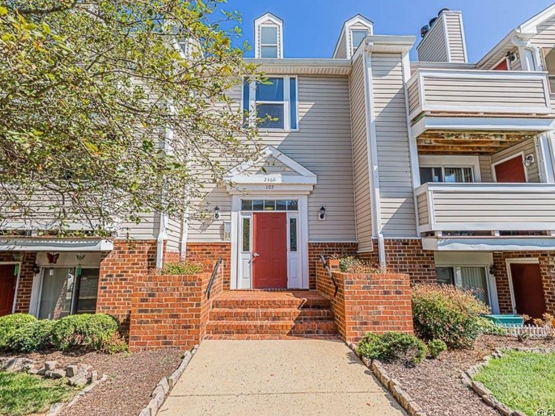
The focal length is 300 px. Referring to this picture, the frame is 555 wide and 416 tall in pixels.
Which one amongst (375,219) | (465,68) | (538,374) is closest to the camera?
(538,374)

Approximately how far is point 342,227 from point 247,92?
489 cm

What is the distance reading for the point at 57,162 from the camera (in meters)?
3.86

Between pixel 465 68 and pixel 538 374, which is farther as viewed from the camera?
pixel 465 68

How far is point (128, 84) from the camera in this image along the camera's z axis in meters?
4.24

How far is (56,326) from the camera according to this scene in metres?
5.48

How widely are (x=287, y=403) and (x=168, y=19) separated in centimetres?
455

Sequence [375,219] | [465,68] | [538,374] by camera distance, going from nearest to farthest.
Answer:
1. [538,374]
2. [375,219]
3. [465,68]

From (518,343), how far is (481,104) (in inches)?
204

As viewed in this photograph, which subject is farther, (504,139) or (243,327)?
(504,139)

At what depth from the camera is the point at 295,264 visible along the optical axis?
329 inches

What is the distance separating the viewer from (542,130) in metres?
7.04

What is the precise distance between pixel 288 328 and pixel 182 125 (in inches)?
165

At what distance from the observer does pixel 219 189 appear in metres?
8.51

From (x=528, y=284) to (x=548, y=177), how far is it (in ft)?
9.14

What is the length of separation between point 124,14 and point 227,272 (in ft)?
20.2

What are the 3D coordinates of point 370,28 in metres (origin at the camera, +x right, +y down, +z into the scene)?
(3.33, -6.46, 10.83)

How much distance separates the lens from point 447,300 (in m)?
5.42

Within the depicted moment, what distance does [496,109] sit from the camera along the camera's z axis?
7039mm

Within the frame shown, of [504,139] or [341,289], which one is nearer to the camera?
[341,289]

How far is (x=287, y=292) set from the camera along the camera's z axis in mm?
7525

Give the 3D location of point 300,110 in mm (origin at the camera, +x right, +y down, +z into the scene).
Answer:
(681, -2918, 9030)

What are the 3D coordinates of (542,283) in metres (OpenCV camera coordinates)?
(6.37, 1.81, 7.34)
